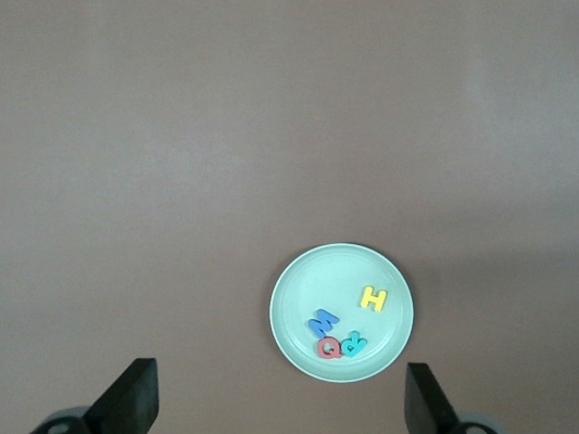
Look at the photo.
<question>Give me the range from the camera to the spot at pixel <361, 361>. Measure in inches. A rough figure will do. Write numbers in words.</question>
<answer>Twenty-four inches.</answer>
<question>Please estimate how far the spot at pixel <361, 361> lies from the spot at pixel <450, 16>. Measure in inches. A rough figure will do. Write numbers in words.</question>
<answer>Twenty inches.</answer>
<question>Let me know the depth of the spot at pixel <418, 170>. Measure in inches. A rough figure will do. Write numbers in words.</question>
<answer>Twenty-three inches.</answer>
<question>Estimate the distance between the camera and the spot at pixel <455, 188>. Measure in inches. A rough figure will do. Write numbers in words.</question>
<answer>Twenty-three inches.</answer>
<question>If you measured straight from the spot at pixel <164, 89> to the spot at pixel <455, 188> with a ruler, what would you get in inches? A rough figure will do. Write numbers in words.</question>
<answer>Seventeen inches.</answer>
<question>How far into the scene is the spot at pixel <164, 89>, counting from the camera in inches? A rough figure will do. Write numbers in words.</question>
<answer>Twenty-four inches.</answer>
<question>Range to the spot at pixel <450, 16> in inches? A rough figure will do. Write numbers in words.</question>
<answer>Twenty-three inches.</answer>
